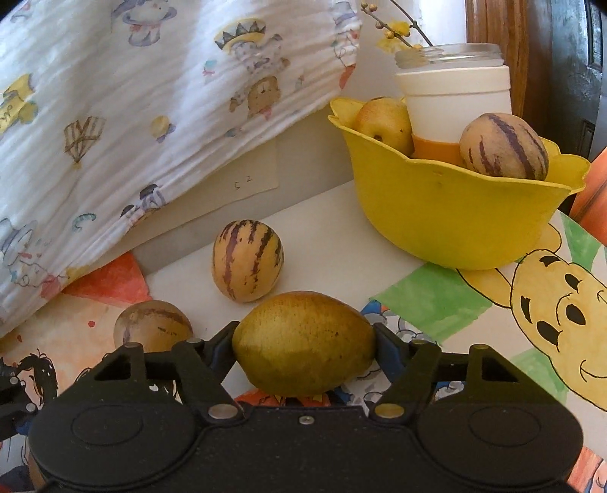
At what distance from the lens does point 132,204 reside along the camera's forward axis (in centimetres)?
16.6

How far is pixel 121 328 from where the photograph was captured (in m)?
0.134

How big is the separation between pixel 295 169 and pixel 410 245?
13.0cm

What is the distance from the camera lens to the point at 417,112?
0.514ft

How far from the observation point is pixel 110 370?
0.063 metres

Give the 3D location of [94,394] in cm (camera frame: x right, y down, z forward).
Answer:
(-5.2, 3.2, 4.9)

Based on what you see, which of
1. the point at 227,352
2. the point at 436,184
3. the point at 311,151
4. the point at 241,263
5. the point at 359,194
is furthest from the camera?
the point at 311,151

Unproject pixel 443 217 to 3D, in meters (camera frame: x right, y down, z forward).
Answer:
(0.081, -0.026, 0.153)

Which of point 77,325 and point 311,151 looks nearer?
point 77,325

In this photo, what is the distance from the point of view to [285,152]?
0.237m

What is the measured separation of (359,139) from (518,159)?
0.091 meters

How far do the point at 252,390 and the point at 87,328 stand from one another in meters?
0.151

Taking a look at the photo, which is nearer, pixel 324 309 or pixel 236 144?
pixel 324 309

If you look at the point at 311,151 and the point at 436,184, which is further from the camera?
the point at 311,151

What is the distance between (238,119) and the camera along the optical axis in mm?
175

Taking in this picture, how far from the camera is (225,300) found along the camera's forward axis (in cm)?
19.5

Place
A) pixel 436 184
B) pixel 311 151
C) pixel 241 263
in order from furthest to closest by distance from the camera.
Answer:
1. pixel 311 151
2. pixel 241 263
3. pixel 436 184

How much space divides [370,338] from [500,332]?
0.105m

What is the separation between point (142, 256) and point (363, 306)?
18.2 centimetres

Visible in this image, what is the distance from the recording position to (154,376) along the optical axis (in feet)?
0.240

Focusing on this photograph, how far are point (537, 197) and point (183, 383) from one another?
0.575 feet

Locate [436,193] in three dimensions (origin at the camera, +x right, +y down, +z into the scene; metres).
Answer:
(0.071, -0.037, 0.140)
